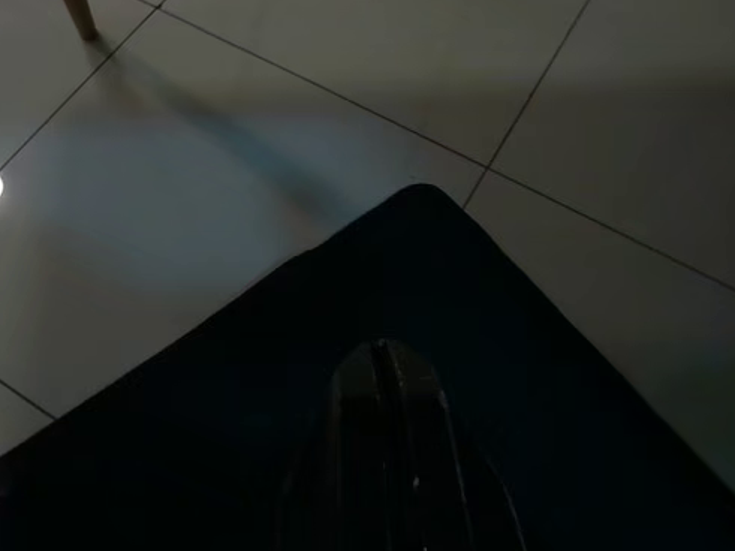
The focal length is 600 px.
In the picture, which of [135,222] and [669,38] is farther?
[669,38]

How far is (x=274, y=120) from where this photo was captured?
88.6cm

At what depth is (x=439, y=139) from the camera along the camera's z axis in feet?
2.93

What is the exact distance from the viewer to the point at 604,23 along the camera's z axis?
993 millimetres

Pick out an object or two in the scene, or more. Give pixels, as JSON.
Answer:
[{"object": "dark mat", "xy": [231, 427]}]

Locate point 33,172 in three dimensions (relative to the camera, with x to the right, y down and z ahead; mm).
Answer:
(-473, -145, 829)

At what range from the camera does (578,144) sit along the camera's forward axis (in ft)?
2.99

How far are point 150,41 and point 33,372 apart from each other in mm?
531

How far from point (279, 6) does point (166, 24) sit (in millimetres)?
179

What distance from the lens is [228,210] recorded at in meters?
0.83

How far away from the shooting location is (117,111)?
0.87m

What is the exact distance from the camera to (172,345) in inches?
28.76

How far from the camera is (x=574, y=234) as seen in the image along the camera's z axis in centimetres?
86.4

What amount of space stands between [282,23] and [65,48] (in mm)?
337

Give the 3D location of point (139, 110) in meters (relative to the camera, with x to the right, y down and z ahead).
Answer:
(-0.336, -0.243, 0.876)

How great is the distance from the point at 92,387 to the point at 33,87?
0.48m
